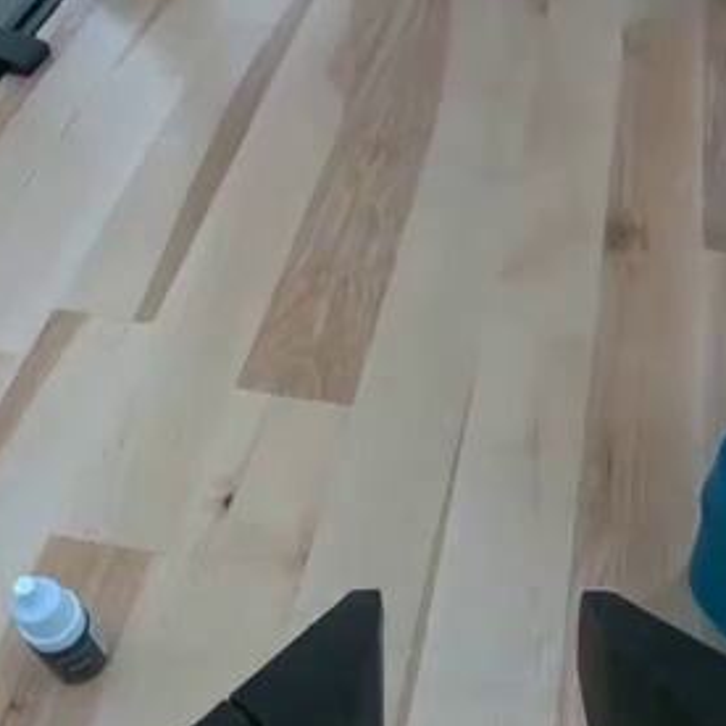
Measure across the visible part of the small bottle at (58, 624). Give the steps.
True span: about 1.8 cm
Opposite edges: (32, 648), (81, 605)
Apparent span = sqrt((81 - 32)^2 + (648 - 605)^2) = 65 px
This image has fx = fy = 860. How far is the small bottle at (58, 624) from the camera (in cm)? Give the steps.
Depth = focal length * true span / apparent span = 860 * 1.8 / 65 = 23.8 cm
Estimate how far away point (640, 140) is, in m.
0.42
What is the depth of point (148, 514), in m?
0.30
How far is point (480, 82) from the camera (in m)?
0.45
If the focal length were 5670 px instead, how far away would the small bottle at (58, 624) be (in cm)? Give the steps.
Depth = focal length * true span / apparent span = 5670 * 1.8 / 65 = 157.0 cm
